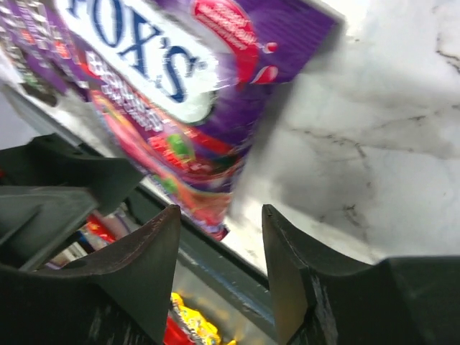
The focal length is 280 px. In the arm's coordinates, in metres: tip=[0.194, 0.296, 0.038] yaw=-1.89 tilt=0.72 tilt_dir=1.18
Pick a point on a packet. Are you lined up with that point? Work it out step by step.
Packet: at (184, 73)
Going straight down, the gripper lands at: (234, 198)
Offset right in the picture: about -0.010 m
Offset up in the picture: about 0.075 m
Picture right, in the arm's axes = (cos(yaw), sin(yaw)) = (cos(-1.89), sin(-1.89)) = (-0.314, -0.949)
Picture up, in the arm's axes = (-sin(yaw), cos(yaw)) = (0.949, -0.314)
Move = offset right * picture right + offset up * picture up = -0.010 * (-0.314, -0.949) + 0.075 * (0.949, -0.314) = (0.074, -0.014) m
Target = tip + move = (0.194, 0.296) + (0.074, -0.014) = (0.268, 0.282) m
Length of the move = sqrt(0.074^2 + (-0.014)^2) = 0.075 m
Lined up (within 0.02 m)? 0.075 >= 0.02, so no
